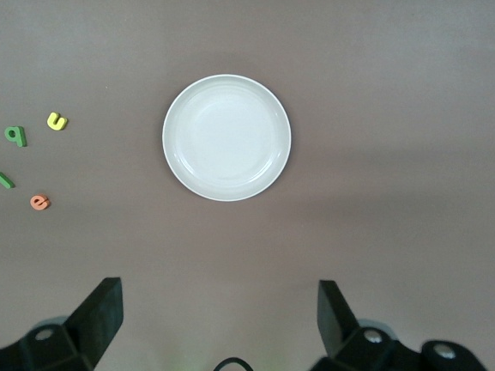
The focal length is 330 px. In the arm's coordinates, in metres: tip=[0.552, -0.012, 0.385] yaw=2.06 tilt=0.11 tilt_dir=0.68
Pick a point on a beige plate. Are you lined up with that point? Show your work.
Beige plate: pixel (226, 138)
Where the gripper would land: (231, 151)
Offset right in the image ≈ -0.007 m
Offset up in the image ≈ 0.022 m
Image right, in the arm's axes = (cos(yaw), sin(yaw)) = (cos(2.06), sin(2.06)) = (-0.470, 0.883)
Image up, in the arm's axes = (-sin(yaw), cos(yaw)) = (-0.883, -0.470)
Move = offset right × image right + offset up × image up = -0.007 × (-0.470, 0.883) + 0.022 × (-0.883, -0.470) = (-0.016, -0.017) m
New position = tip + move = (0.552, -0.012) + (-0.016, -0.017) = (0.536, -0.029) m
Distance to move = √((-0.016)² + (-0.017)²) = 0.023 m
Lined up (within 0.02 m)? 0.023 ≥ 0.02, so no
